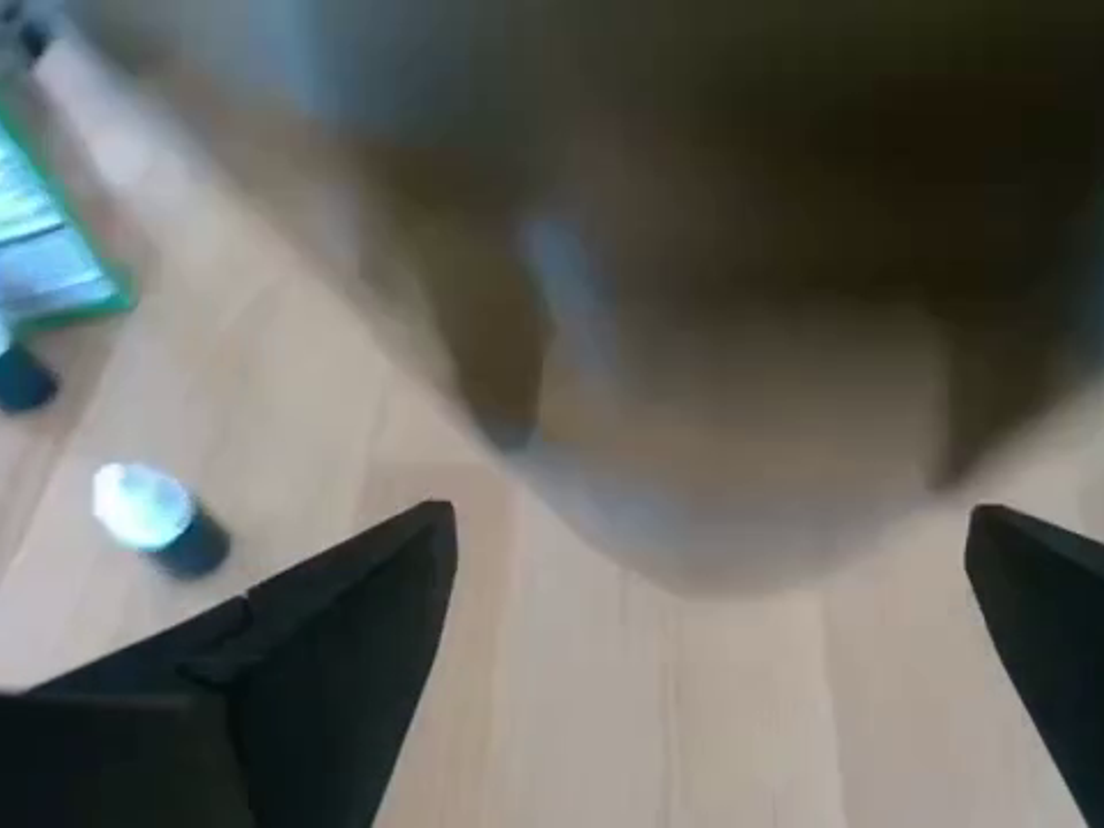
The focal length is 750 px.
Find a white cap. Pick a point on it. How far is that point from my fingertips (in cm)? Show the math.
Where the fingertips would meet: pixel (720, 537), depth: about 10.9 cm
White cap: pixel (143, 509), depth: about 18.5 cm
Ahead = object depth - fingertip depth = 18.5 - 10.9 = 7.6 cm
Right of the fingertips: about -13.7 cm
Down from the fingertips: about 0.6 cm
Total distance = sqrt(ahead^2 + right^2 + down^2) = sqrt(7.6^2 + (-13.7)^2 + 0.6^2) = 15.7 cm
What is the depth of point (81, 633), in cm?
20.4
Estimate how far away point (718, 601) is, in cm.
22.0
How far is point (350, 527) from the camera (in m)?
0.225
